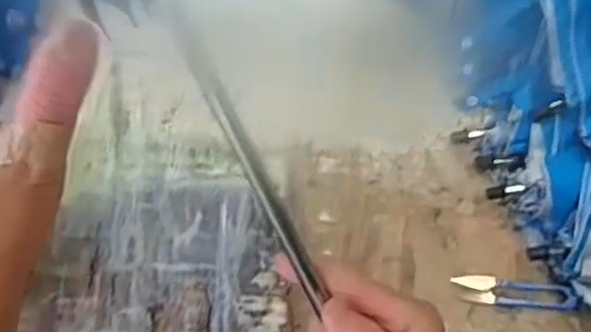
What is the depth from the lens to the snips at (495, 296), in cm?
63.0
